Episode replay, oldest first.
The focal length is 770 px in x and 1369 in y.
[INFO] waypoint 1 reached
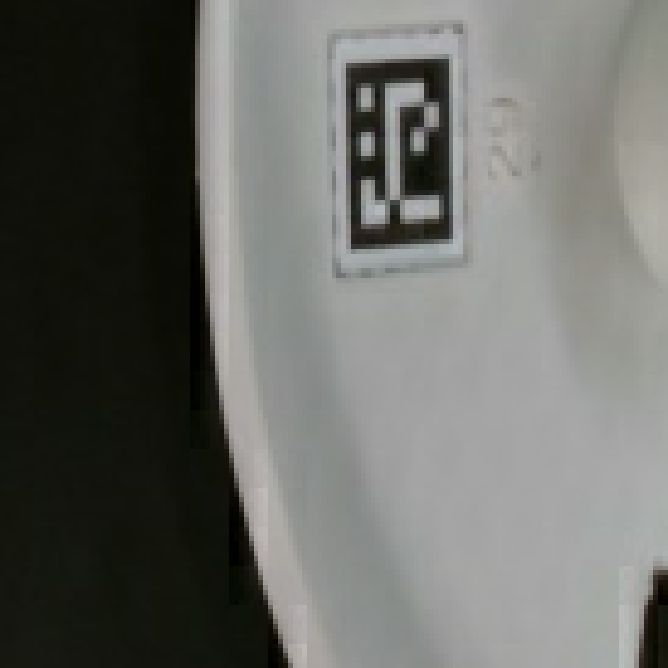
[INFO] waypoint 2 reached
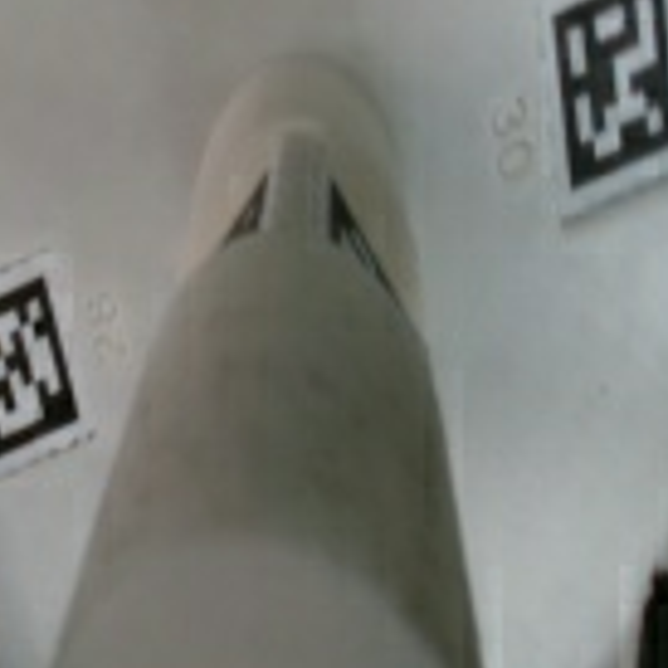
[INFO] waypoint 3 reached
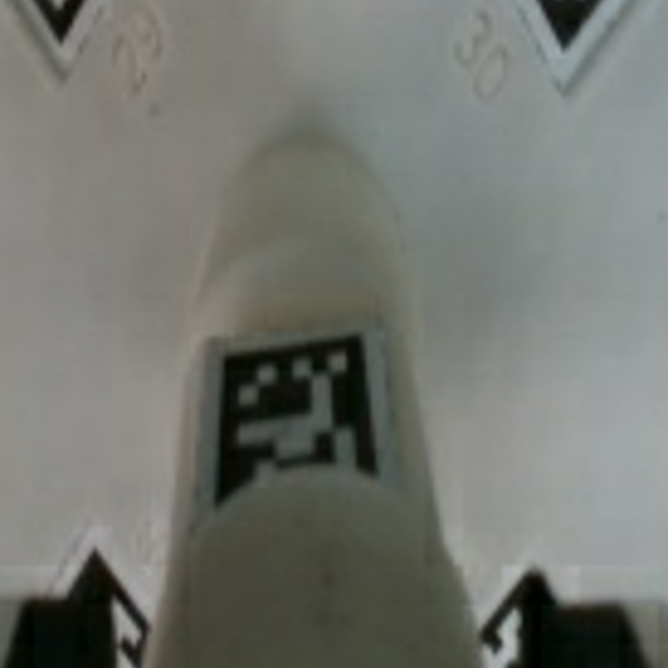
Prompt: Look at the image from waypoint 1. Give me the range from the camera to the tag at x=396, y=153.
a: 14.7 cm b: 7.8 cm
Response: a

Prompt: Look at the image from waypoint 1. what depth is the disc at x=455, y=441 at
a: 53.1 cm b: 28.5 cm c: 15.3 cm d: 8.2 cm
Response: c

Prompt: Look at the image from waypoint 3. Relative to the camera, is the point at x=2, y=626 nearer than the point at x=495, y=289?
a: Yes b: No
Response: a

